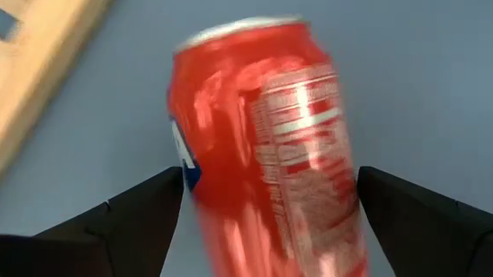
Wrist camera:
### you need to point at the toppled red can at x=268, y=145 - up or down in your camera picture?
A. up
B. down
A

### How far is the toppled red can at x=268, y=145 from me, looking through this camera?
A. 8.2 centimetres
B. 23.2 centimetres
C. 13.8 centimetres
A

